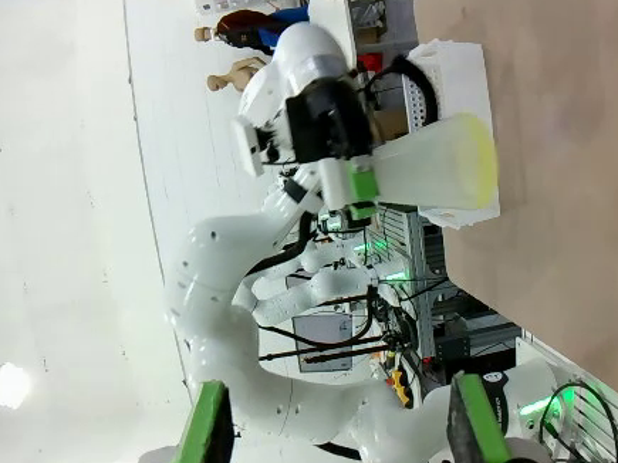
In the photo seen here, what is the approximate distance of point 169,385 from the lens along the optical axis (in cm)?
444.3

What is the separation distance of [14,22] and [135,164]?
1.841 meters

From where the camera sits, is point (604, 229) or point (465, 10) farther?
point (465, 10)

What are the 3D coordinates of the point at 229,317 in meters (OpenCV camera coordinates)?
(-0.117, 0.125, 0.741)

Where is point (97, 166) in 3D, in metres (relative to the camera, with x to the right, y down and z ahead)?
(-1.820, -0.572, 4.166)

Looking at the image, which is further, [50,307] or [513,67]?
[50,307]

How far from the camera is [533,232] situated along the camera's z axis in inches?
26.00

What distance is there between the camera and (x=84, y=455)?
3901 millimetres

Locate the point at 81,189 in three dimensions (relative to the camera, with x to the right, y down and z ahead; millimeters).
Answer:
(-1967, -381, 4165)

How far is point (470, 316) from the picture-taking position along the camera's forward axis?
2.354m

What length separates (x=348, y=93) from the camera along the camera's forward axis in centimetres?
53.7

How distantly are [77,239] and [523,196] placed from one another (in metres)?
4.225

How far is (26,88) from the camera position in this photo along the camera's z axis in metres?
4.000

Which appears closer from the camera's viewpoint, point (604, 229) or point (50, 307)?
point (604, 229)

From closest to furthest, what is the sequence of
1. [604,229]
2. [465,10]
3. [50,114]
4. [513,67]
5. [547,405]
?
[604,229] < [513,67] < [465,10] < [547,405] < [50,114]

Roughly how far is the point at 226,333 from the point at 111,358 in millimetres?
4106

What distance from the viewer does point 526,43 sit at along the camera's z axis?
590 millimetres

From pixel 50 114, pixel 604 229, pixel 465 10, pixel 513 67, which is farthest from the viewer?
pixel 50 114

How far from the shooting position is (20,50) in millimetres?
3950

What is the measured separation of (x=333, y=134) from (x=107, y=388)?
455.3 centimetres

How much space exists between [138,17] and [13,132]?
149.9cm

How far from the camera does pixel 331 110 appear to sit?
53.1 cm

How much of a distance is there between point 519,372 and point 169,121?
3865 mm
